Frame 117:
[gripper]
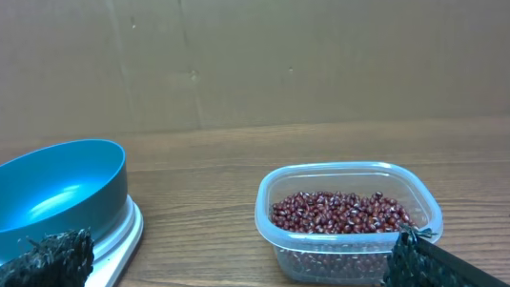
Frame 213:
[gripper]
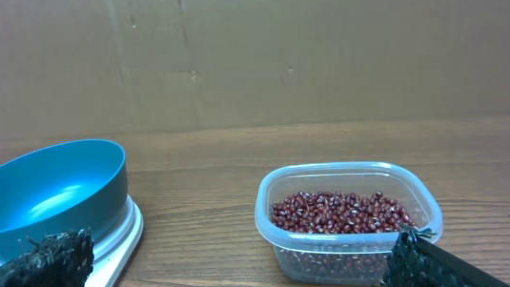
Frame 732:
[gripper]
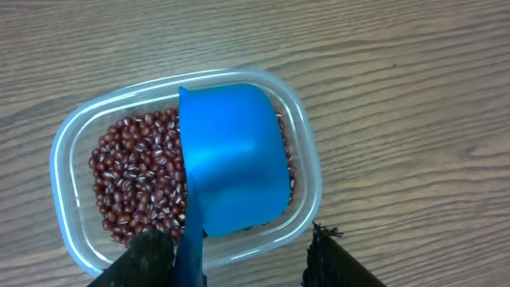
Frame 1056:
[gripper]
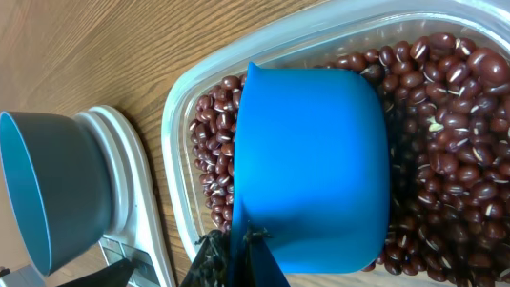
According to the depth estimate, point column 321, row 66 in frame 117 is 0.58 m from the camera.
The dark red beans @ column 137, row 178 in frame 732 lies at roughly 0.20 m from the camera.
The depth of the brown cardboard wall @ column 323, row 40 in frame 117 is 0.56 m.
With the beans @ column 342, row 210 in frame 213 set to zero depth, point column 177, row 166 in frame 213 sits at 0.20 m.
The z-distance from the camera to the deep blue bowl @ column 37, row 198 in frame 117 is 0.37 m.
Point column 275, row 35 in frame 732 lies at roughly 0.27 m from the camera.
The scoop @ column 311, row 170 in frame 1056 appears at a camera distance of 0.09 m.
